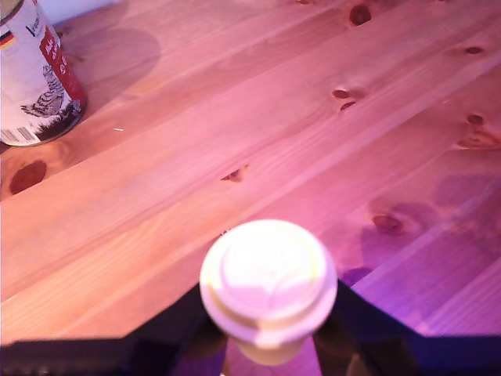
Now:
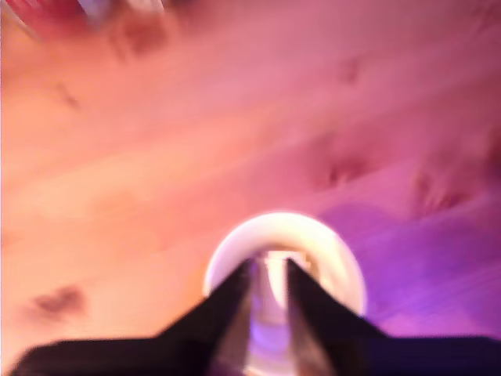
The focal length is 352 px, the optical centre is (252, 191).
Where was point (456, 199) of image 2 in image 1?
[355, 274]
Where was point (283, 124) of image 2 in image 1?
[174, 231]
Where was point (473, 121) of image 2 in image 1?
[353, 193]
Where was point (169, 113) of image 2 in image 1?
[49, 245]
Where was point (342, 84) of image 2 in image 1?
[227, 181]
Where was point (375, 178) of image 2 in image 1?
hidden
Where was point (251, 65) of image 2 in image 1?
[135, 178]
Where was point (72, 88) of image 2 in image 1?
out of view
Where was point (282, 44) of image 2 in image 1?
[164, 152]
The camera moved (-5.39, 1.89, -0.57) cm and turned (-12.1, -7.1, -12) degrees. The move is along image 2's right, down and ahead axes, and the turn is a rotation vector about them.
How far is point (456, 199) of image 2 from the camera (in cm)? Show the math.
Same point in image 1: (355, 274)
Lens distortion: small
With the camera's turn undone = (355, 274) rotated by (12.1, 7.1, 12) degrees = (387, 225)
Shift in x = 387 - 456 = -69 px
Pixels from centre = 387 - 252 = 135 px
Depth = (focal length * move right - pixels from centre * move ahead) / shift = (352 * (-5.39) - 135 * (-0.57)) / (-69) = (-1897.28 - (-76.95)) / (-69) = -1820.33 / (-69) = 26.4 cm
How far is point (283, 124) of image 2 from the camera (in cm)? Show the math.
Same point in image 1: (174, 231)
Lens distortion: small
With the camera's turn undone = (174, 231) rotated by (12.1, 7.1, 12) degrees = (220, 144)
Shift in x = 220 - 283 = -63 px
Pixels from centre = 220 - 252 = -32 px
Depth = (focal length * move right - pixels from centre * move ahead) / shift = (352 * (-5.39) - (-32) * (-0.57)) / (-63) = (-1897.28 - 18.24) / (-63) = -1915.52 / (-63) = 30.4 cm
